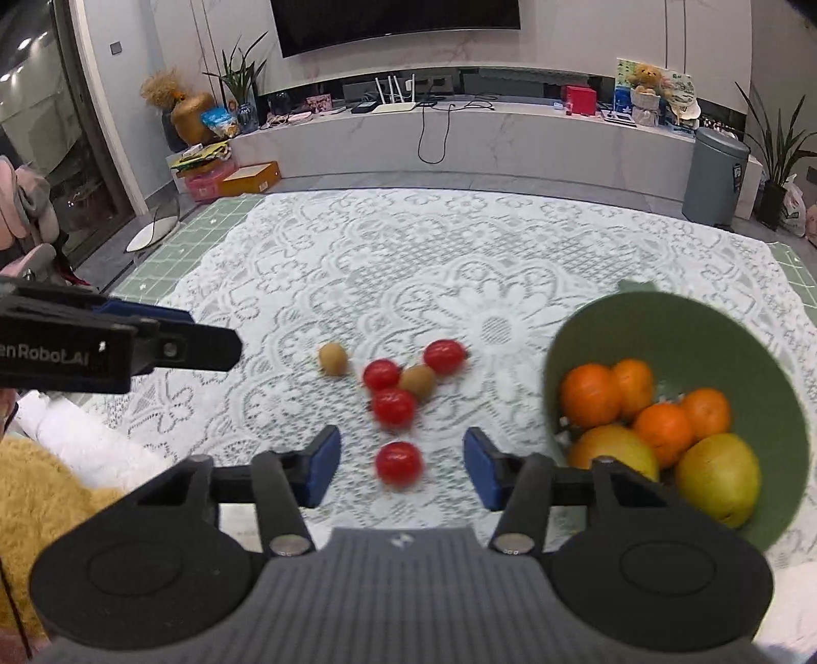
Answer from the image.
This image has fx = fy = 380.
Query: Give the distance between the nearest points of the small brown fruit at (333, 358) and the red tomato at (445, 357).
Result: 6.7 cm
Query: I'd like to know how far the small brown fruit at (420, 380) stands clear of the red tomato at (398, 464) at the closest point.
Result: 4.6 cm
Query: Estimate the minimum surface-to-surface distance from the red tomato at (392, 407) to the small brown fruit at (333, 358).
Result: 5.1 cm
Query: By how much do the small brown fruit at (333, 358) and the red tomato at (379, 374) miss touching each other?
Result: 2.5 cm
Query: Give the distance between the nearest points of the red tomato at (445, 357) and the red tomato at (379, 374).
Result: 2.2 cm
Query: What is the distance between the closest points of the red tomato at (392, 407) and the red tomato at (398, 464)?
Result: 2.1 cm
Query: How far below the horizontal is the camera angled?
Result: 43 degrees
